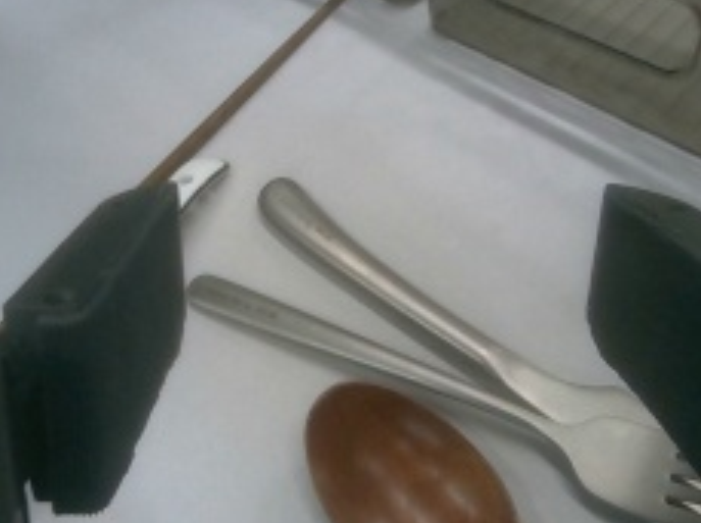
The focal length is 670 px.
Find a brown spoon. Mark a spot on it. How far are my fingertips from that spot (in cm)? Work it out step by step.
Where the fingertips would meet: at (379, 219), depth ≈ 11.2 cm
Brown spoon: at (411, 490), depth ≈ 16.5 cm
Ahead = object depth - fingertip depth = 16.5 - 11.2 = 5.3 cm
Right of the fingertips ≈ 1.2 cm
Down from the fingertips ≈ 7.1 cm
Distance = sqrt(ahead^2 + right^2 + down^2) = sqrt(5.3^2 + 1.2^2 + 7.1^2) = 8.9 cm
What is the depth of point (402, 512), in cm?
16.2
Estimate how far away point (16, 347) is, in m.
0.066
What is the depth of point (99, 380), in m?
0.068
